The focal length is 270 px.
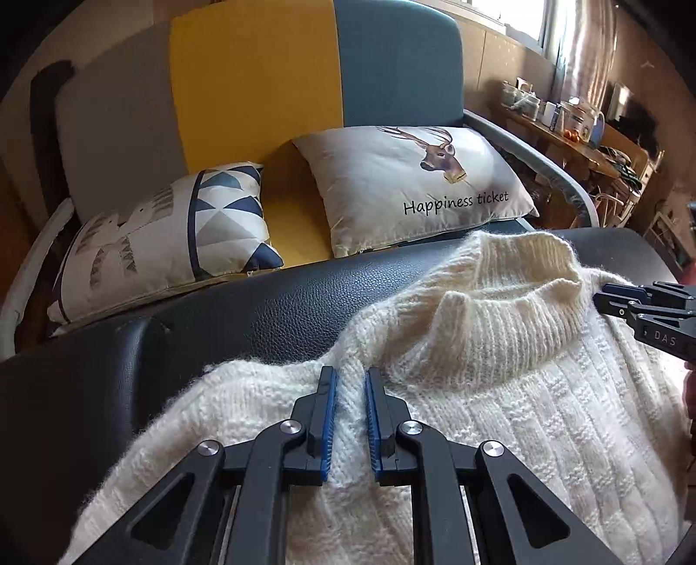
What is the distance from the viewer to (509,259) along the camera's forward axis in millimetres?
159

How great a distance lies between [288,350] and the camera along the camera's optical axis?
0.475 feet

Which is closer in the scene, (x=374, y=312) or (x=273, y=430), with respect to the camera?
(x=273, y=430)

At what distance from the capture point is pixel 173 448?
0.277 feet

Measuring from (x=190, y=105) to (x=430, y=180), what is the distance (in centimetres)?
54.3

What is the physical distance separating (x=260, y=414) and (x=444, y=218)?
0.484m

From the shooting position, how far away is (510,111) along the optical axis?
722mm

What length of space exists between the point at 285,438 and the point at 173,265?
37.7cm

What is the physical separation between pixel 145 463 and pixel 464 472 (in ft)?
0.421

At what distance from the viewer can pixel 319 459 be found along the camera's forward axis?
0.220 feet

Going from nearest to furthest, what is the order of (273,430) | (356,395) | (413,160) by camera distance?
(273,430) < (356,395) < (413,160)

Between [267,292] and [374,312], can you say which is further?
[267,292]

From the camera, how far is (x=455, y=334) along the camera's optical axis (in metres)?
0.120

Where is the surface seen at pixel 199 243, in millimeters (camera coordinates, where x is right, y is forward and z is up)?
(-222, 349, 92)

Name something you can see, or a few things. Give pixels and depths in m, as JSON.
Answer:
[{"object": "sofa", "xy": [261, 87], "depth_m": 0.415}, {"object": "black leather-look bench", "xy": [261, 312], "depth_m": 0.160}, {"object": "cream knitted sweater", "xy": [500, 391], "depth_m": 0.115}, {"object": "triangle-patterned cushion", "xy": [173, 234], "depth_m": 0.341}]

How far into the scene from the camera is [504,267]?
159mm

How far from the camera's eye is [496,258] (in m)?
0.158

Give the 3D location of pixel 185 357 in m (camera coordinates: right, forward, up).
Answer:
(-0.099, 0.139, -0.033)
